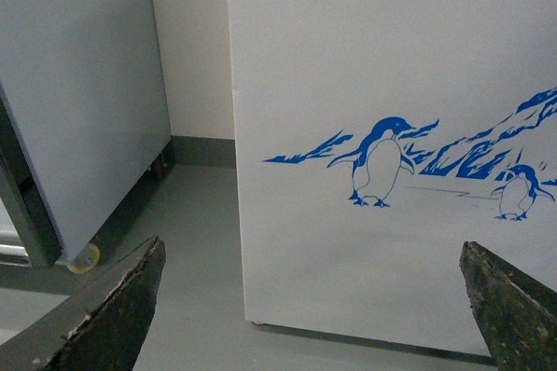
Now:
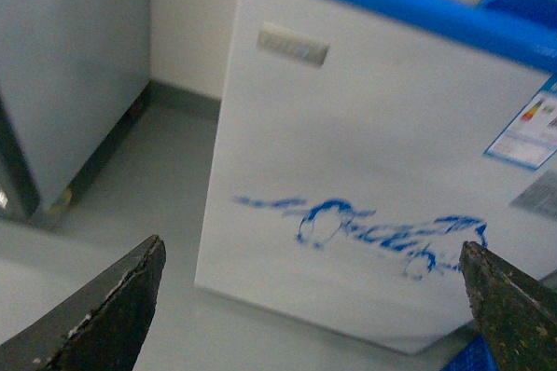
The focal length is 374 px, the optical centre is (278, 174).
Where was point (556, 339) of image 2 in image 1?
on the gripper
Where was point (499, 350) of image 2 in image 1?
on the gripper
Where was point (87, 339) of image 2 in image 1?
on the gripper
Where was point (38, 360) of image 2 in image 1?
on the gripper
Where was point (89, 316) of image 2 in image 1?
on the gripper
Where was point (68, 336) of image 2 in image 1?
on the gripper
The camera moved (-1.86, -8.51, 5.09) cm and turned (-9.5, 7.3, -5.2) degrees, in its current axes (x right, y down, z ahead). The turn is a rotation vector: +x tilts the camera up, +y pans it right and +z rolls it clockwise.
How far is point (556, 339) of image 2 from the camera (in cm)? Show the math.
Match in image 1: it moves with the camera, so can't triangulate
Estimated depth ≈ 7.0 cm
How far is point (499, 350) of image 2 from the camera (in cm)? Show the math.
Match in image 1: it moves with the camera, so can't triangulate
Estimated depth ≈ 8.5 cm
